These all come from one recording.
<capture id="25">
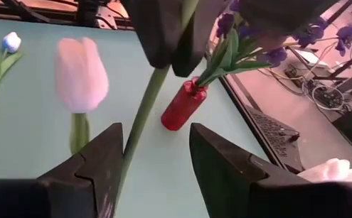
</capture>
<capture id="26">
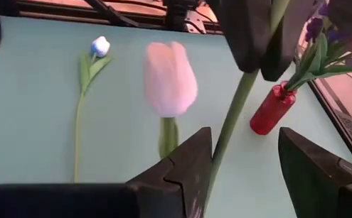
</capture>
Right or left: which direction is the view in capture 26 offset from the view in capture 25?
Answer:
left
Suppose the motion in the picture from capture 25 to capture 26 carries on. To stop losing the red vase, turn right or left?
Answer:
right
